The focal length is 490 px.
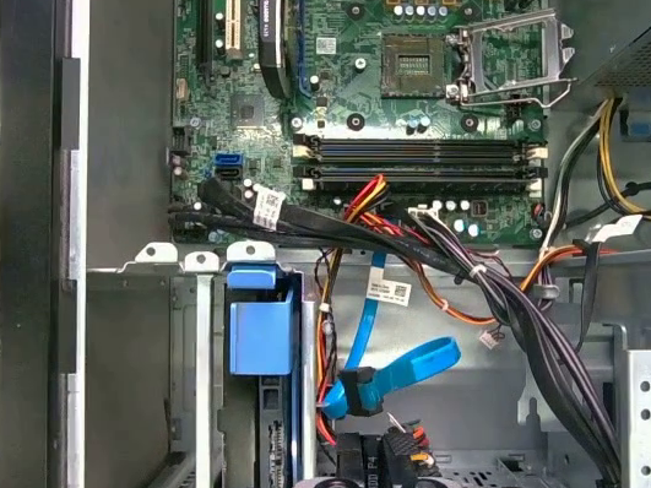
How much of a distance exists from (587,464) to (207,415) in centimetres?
21.7

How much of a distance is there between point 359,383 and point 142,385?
0.130 meters

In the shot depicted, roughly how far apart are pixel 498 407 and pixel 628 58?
8.91 inches

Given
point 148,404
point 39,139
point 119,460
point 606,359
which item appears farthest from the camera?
point 606,359

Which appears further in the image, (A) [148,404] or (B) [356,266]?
(B) [356,266]

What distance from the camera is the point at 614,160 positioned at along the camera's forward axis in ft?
1.080

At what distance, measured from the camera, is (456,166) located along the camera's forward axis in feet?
1.035

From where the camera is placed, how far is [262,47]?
259mm

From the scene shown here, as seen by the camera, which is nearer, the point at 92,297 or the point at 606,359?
the point at 92,297

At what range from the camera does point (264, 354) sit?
6.90 inches

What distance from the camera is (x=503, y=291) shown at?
0.820ft

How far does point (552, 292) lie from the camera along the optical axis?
0.923ft

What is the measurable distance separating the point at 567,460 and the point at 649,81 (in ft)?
0.767

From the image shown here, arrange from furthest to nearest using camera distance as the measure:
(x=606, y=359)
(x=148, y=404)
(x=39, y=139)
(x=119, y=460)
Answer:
(x=606, y=359)
(x=148, y=404)
(x=119, y=460)
(x=39, y=139)

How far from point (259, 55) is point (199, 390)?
174 mm

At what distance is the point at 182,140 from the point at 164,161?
0.020 meters

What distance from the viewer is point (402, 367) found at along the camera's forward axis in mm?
214

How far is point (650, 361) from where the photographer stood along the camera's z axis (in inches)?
6.59

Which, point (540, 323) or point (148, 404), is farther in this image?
point (148, 404)

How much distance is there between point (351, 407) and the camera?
9.03 inches

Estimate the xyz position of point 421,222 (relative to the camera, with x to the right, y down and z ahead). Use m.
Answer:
(0.054, -0.012, 0.275)

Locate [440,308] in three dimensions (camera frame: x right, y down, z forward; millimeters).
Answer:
(74, 41, 309)

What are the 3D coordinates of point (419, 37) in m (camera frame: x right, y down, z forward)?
(0.063, -0.137, 0.326)
